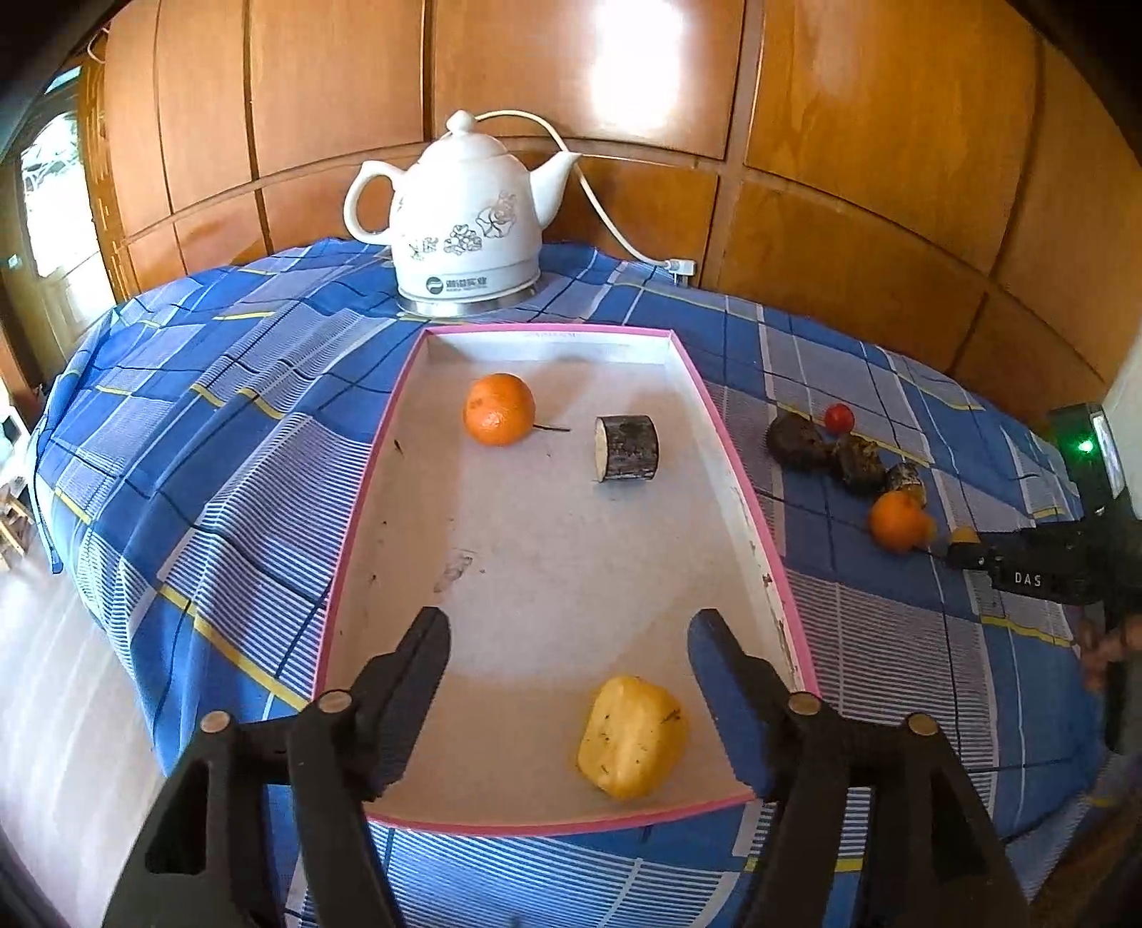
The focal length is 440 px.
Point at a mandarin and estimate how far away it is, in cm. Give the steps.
Pixel: (499, 408)
Endpoints: (498, 372), (498, 446)
Span in the image = 446 - 372 = 74 px
True span ~ 4.1 cm
Depth = focal length * true span / span in the image = 440 * 4.1 / 74 = 24.4 cm
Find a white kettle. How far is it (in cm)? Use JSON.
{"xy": [468, 221], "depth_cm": 31.1}
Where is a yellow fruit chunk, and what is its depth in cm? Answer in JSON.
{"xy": [632, 737], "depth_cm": 12.8}
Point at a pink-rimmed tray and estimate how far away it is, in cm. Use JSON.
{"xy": [742, 492], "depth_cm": 20.8}
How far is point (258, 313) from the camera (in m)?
0.404
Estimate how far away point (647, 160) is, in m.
0.392
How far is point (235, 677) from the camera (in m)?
0.151
